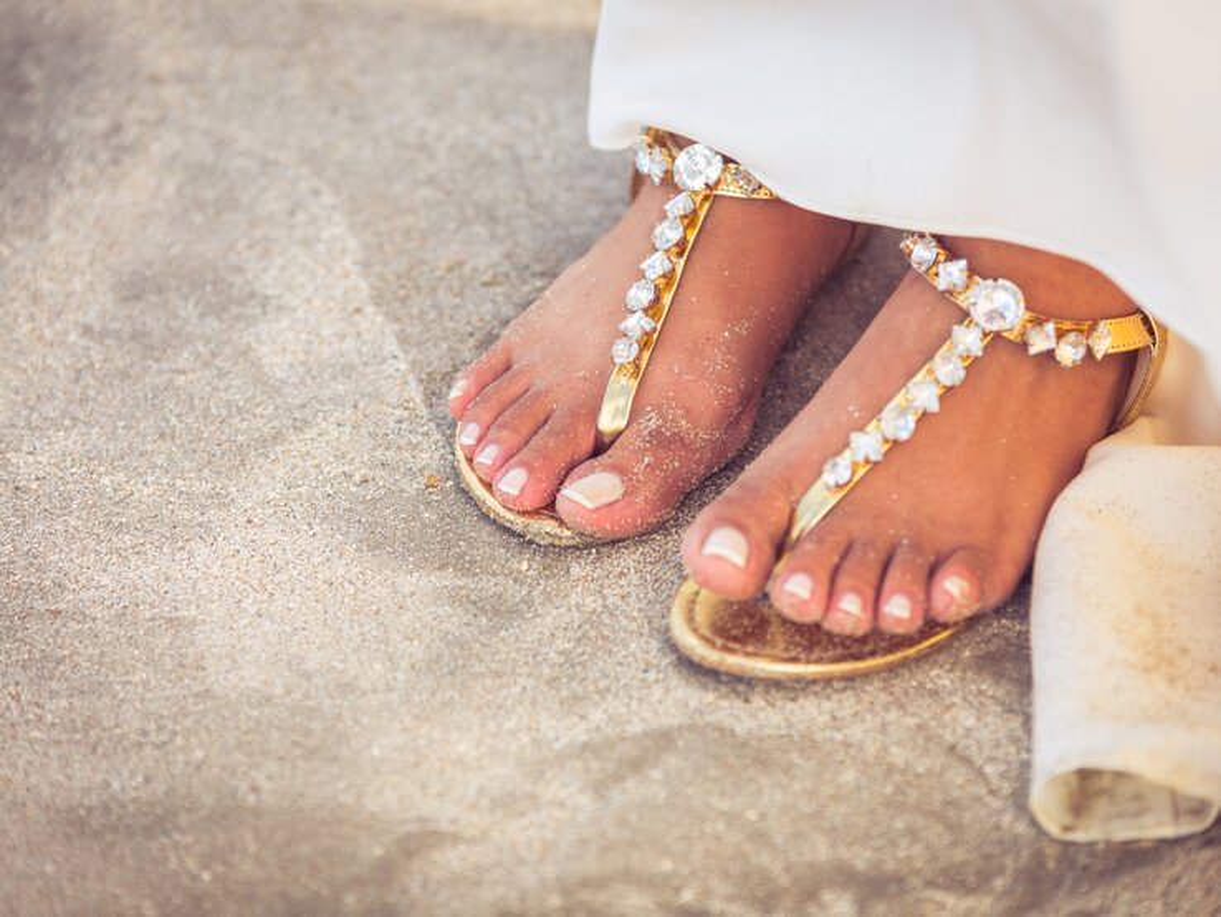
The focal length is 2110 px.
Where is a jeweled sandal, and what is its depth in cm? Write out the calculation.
Location: (899, 419)
Edges: (730, 672), (1038, 315)
Size in the image = sqrt((1038 - 730)^2 + (672 - 315)^2) = 472 px
Actual size: about 14.0 cm
Depth = focal length * actual size / size in the image = 2110 * 14.0 / 472 = 62.6 cm
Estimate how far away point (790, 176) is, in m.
0.653
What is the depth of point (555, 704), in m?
0.608
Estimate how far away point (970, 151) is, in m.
0.608
